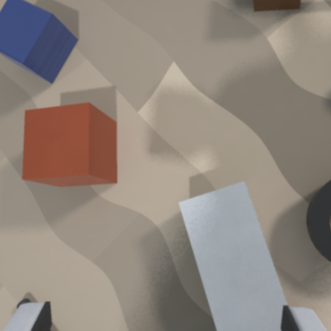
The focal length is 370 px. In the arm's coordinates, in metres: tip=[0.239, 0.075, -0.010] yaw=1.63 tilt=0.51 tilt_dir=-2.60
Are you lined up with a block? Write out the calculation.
Block: pixel (234, 260)
Where the gripper would land: (208, 276)
Error right in the picture: about 0.013 m
Error up in the picture: about 0.008 m
Picture right, in the arm's axes = (cos(yaw), sin(yaw)) = (cos(1.63), sin(1.63)) = (-0.059, 0.998)
Picture up, in the arm's axes = (-sin(yaw), cos(yaw)) = (-0.998, -0.059)
Move = error right * picture right + error up * picture up = 0.013 * (-0.059, 0.998) + 0.008 * (-0.998, -0.059) = (-0.009, 0.013) m
Target = tip + move = (0.239, 0.075) + (-0.009, 0.013) = (0.230, 0.088) m
Length of the move = sqrt((-0.009)^2 + 0.013^2) = 0.016 m
Lined up (within 0.02 m)? 0.016 < 0.02, so yes
